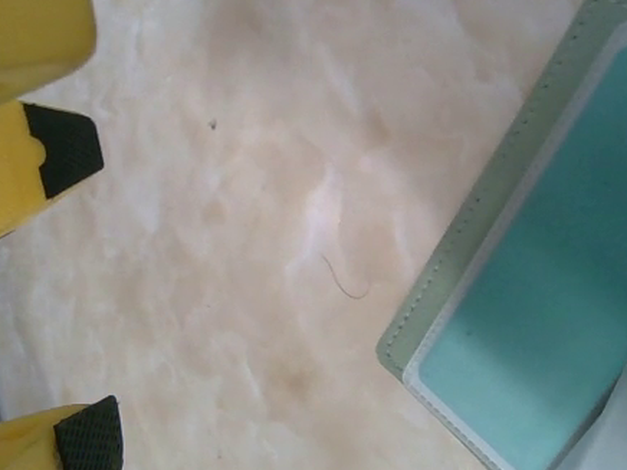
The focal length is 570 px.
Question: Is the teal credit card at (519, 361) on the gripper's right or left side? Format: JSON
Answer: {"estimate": "right"}

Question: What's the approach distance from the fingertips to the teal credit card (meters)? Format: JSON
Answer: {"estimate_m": 0.03}

